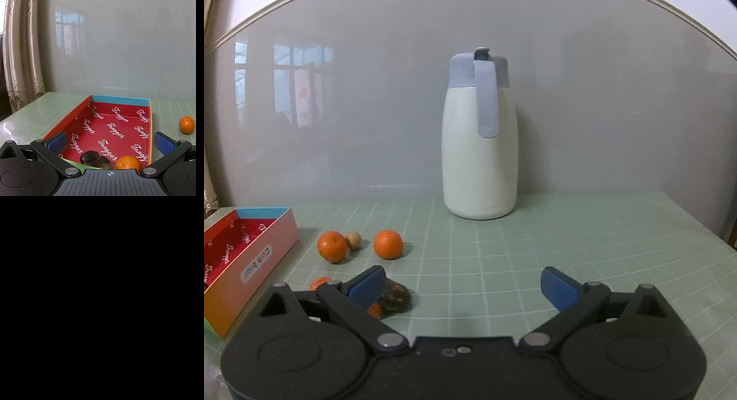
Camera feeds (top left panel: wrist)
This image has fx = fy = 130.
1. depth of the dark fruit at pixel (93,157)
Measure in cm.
18.8 cm.
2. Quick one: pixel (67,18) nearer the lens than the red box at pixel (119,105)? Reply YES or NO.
NO.
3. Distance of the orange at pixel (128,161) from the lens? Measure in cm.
16.6 cm.
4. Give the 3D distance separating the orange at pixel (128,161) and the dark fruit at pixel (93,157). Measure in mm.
54 mm.
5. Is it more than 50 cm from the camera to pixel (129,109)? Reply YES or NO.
NO.
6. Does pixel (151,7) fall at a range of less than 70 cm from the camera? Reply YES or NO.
YES.
